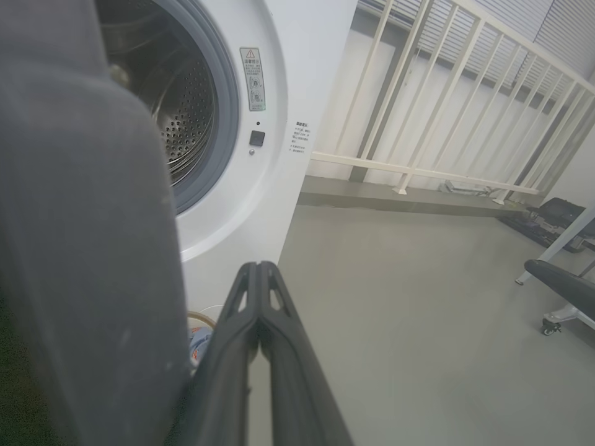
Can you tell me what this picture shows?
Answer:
A dark gripper points into a room with a white front-loading washing machine on the left, a grey floor, and a pale railing in front of a wall and window blinds.
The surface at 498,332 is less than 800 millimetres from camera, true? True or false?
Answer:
false
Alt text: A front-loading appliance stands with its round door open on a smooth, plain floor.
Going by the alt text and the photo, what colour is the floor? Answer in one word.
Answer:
Grey
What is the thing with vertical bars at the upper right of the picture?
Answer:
It is a white railing.
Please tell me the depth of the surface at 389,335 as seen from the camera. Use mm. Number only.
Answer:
857
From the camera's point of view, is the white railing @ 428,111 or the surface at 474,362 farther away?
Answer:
white railing @ 428,111
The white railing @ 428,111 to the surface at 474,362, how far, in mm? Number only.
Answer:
1195
